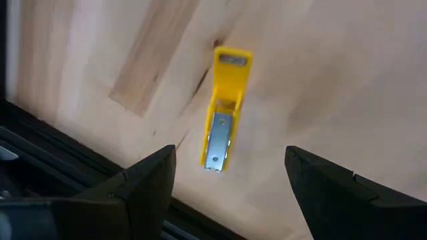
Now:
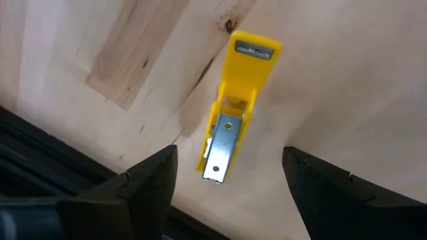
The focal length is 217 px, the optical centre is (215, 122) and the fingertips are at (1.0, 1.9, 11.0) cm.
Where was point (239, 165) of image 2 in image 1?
[237, 156]
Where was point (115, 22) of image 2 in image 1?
[132, 45]
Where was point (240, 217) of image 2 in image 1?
[243, 207]
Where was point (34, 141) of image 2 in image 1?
[68, 148]
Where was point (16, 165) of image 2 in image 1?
[54, 169]
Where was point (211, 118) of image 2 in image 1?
[208, 117]
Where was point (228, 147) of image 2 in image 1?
[224, 139]
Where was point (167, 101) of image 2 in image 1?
[174, 106]
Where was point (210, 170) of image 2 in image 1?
[210, 160]
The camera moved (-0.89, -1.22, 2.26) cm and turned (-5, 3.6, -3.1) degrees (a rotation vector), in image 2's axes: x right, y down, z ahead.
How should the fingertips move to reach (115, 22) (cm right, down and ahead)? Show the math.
Same point in image 1: (132, 45)
Lens distortion: small
With the camera's turn undone = (132, 45) rotated by (5, -3.6, 3.1) degrees = (118, 15)
Shift in y = 15 - 22 = -7 px, too small to triangulate
Estimated depth ≈ 9.3 cm
Right of the camera = (x - centre x) · depth / focal length = (115 - 215) · 9.3 / 217 = -4.3 cm
Down from the camera = (y - centre y) · depth / focal length = (22 - 122) · 9.3 / 217 = -4.3 cm
From the fingertips = (right, down, depth) - fingertips = (-4.3, -4.3, 9.3) - (1.0, 1.9, 11.0) = (-5.3, -6.2, -1.7) cm
Is that point where the fingertips would close? no
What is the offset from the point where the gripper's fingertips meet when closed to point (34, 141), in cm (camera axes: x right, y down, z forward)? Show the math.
Same point in image 1: (68, 148)
Lens distortion: small
With the camera's turn undone = (68, 148) rotated by (5, -3.6, 3.1) degrees = (47, 121)
Shift in y = 121 - 141 = -20 px
Pixels from centre = 121 - 122 = -1 px
Depth = (focal length · move down - pixels from centre · move ahead) / shift = (217 · (-1.22) - (-1) · 2.26) / (-20) = (-264.74 - (-2.26)) / (-20) = -262.48 / (-20) = 13.1 cm
Right of the camera ≈ -11.1 cm
Down from the camera ≈ 1.1 cm
From the fingertips = (right, down, depth) - fingertips = (-11.1, 1.1, 13.1) - (1.0, 1.9, 11.0) = (-12.1, -0.8, 2.1) cm
Is that point where the fingertips would close? no
